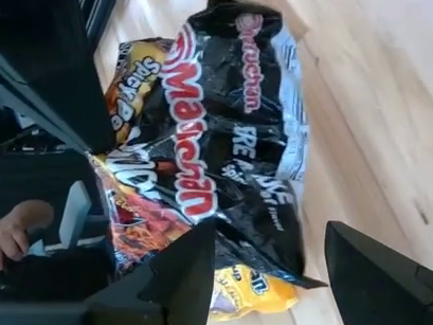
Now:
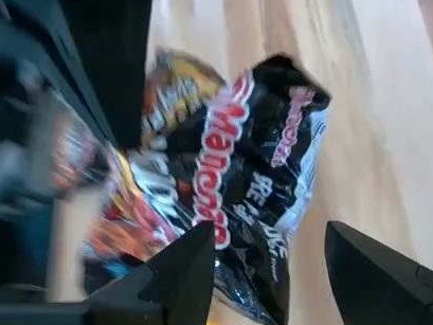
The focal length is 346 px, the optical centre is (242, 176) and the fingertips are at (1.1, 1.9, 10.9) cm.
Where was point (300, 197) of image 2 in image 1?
[293, 134]
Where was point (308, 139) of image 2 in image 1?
[277, 69]
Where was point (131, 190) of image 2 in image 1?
[120, 188]
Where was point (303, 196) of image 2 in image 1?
[297, 132]
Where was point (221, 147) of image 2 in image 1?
[193, 113]
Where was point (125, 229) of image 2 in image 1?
[143, 227]
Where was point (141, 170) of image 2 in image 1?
[119, 167]
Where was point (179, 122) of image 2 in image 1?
[145, 106]
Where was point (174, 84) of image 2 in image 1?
[134, 71]
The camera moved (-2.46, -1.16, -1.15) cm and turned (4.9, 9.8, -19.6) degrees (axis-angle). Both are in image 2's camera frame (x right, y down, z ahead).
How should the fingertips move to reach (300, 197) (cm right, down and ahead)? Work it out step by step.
Same point in image 1: (293, 134)
Lens distortion: small
Without the rotation = (293, 134) rotated by (-4.9, -9.8, 19.6) degrees = (240, 173)
Shift in x = 240 - 300 = -60 px
Pixels from centre = 240 - 242 = -2 px
Depth = (focal length * move right - pixels from centre * move ahead) / shift = (346 * (-2.46) - (-2) * (-1.15)) / (-60) = (-851.16 - 2.3) / (-60) = -853.46 / (-60) = 14.2 cm
Right of the camera = (x - centre x) * depth / focal length = (300 - 242) * 14.2 / 346 = 2.4 cm
Down from the camera = (y - centre y) * depth / focal length = (197 - 176) * 14.2 / 346 = 0.9 cm
Offset = (right, down, depth) - fingertips = (2.4, 0.9, 14.2) - (1.1, 1.9, 10.9) = (1.3, -1.0, 3.3) cm
Would closing now pinch that exact spot? no
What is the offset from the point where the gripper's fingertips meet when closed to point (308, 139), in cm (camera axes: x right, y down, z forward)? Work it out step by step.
Same point in image 1: (277, 69)
Lens distortion: small
Without the rotation = (277, 69) rotated by (-4.9, -9.8, 19.6) degrees = (247, 108)
Shift in x = 247 - 308 = -61 px
Pixels from centre = 247 - 242 = 5 px
Depth = (focal length * move right - pixels from centre * move ahead) / shift = (346 * (-2.46) - 5 * (-1.15)) / (-61) = (-851.16 - (-5.75)) / (-61) = -845.41 / (-61) = 13.9 cm
Right of the camera = (x - centre x) * depth / focal length = (308 - 242) * 13.9 / 346 = 2.7 cm
Down from the camera = (y - centre y) * depth / focal length = (139 - 176) * 13.9 / 346 = -1.5 cm
Offset = (right, down, depth) - fingertips = (2.7, -1.5, 13.9) - (1.1, 1.9, 10.9) = (1.6, -3.4, 3.0) cm
Would closing now pinch that exact spot? no
